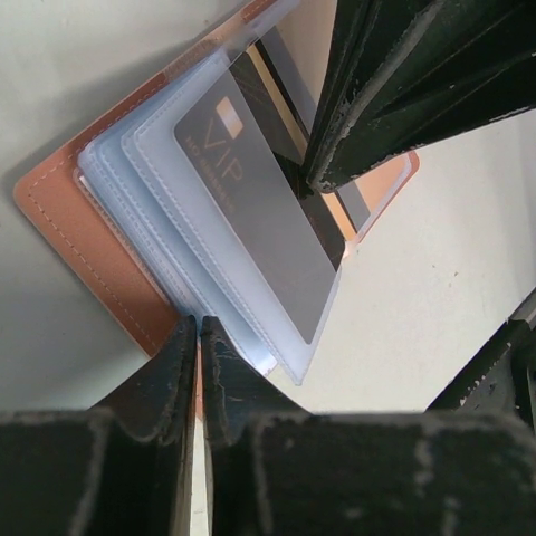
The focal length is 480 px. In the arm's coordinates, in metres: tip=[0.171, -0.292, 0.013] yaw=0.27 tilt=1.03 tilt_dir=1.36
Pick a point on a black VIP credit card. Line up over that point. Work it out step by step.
Black VIP credit card: pixel (222, 140)
Spot straight below the gripper: (182, 324)
Offset right in the image ≈ 0.004 m
Offset up in the image ≈ 0.057 m
Image right, in the arm's axes = (cos(yaw), sin(yaw)) = (cos(0.27), sin(0.27)) = (0.964, 0.267)
Image up, in the arm's axes = (-sin(yaw), cos(yaw)) = (-0.267, 0.964)
Move = offset right × image right + offset up × image up = 0.004 × (0.964, 0.267) + 0.057 × (-0.267, 0.964) = (-0.011, 0.056) m
New position = tip + move = (0.171, -0.292) + (-0.011, 0.056) = (0.160, -0.236) m
Length of the move = √((-0.011)² + 0.056²) = 0.057 m
Already lined up (within 0.02 m)? 0.057 ≥ 0.02, so no
